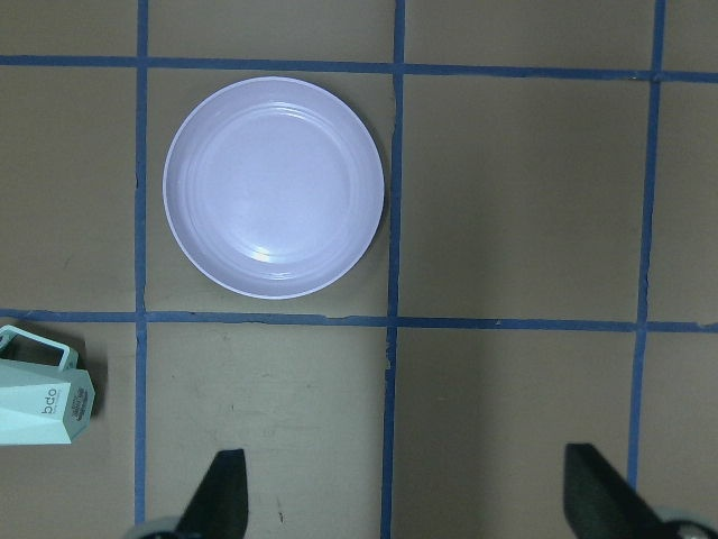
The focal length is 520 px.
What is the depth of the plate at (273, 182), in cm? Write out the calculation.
Actual size: about 20.2 cm
Edges: (273, 76), (273, 298)
Size in pixels = 298 - 76 = 222 px
Distance from the camera = focal length * actual size / size in pixels = 520 * 20.2 / 222 = 47.3 cm
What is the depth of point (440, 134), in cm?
49.7
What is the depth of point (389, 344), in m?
0.506
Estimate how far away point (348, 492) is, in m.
0.513
